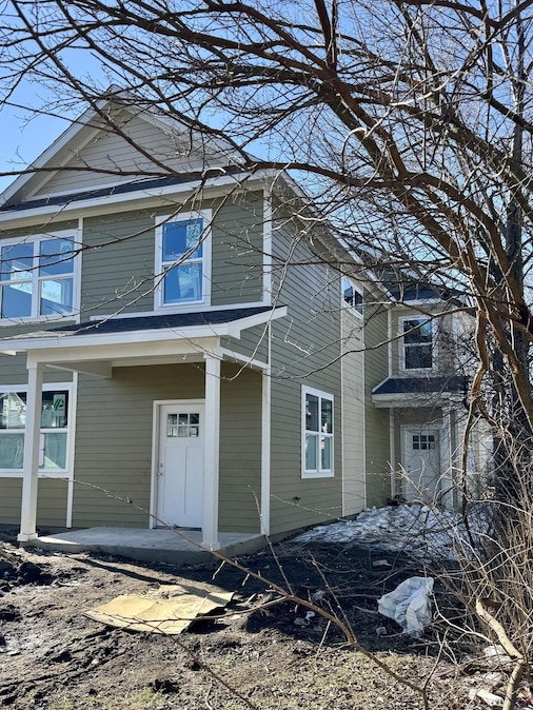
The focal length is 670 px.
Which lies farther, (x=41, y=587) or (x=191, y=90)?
(x=41, y=587)

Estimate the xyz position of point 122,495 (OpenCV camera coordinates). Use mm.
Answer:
(-2501, 2444, 11559)

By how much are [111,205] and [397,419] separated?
1062 cm

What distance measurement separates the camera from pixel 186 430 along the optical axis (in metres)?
11.5

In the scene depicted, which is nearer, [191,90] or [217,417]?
[191,90]

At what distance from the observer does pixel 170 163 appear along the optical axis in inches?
416

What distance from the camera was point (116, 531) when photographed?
1110 cm

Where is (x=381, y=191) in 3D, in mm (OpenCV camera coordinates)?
(706, -1005, 4144)

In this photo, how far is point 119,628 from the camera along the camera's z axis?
6.06 m

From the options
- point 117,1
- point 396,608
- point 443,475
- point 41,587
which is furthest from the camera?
point 41,587

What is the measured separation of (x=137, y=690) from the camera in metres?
4.53

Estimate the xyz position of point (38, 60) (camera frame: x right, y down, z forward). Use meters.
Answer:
(-1.11, -1.43, 3.23)

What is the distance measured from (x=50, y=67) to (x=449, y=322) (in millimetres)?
9537

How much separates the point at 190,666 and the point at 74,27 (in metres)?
4.35

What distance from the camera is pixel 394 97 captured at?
368 centimetres

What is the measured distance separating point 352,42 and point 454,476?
3030mm

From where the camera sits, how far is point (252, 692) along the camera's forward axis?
4.39 metres

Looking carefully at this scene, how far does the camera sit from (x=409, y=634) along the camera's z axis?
5.50 meters

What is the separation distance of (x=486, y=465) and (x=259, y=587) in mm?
2965

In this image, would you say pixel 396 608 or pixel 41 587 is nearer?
pixel 396 608

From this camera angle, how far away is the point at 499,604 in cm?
363

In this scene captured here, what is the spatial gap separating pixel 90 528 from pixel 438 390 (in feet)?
23.7

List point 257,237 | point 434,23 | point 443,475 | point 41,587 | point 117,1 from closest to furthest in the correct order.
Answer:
point 117,1, point 443,475, point 434,23, point 41,587, point 257,237
